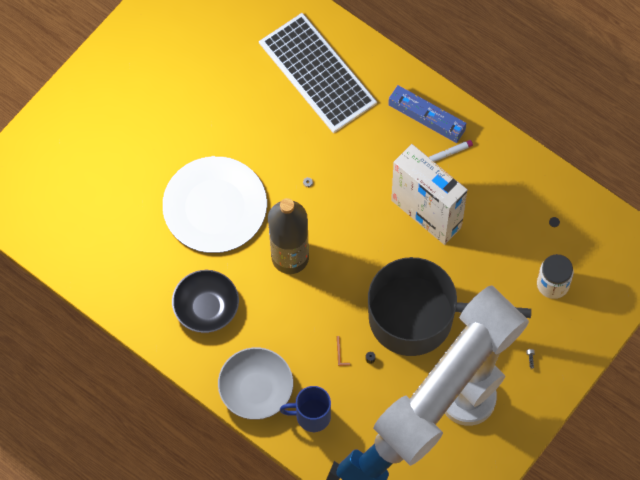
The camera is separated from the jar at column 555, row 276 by 15 feet.
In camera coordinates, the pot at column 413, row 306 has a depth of 15 feet.
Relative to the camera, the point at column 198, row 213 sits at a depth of 15 feet.
